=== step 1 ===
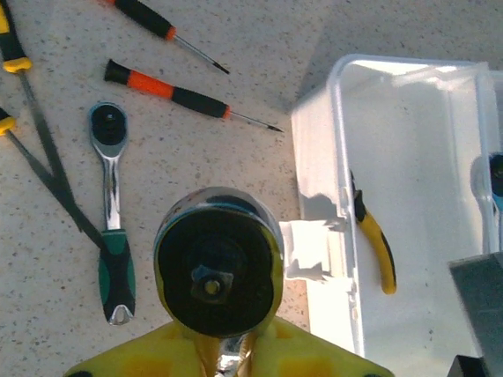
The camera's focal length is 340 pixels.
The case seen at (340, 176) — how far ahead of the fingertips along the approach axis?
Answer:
5.7 in.
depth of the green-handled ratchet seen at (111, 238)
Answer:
9.2 in.
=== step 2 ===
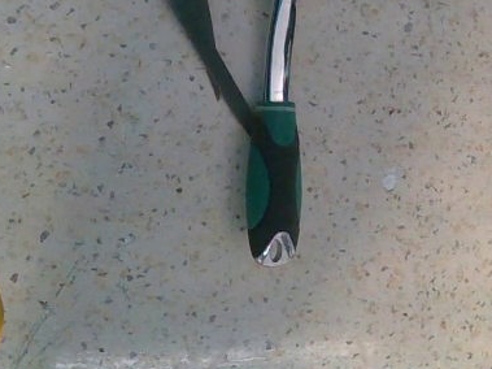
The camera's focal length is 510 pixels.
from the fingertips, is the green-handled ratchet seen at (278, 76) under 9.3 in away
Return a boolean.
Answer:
True
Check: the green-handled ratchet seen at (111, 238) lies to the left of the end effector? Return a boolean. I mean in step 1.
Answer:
True
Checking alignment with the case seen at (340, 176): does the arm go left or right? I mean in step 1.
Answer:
Right.
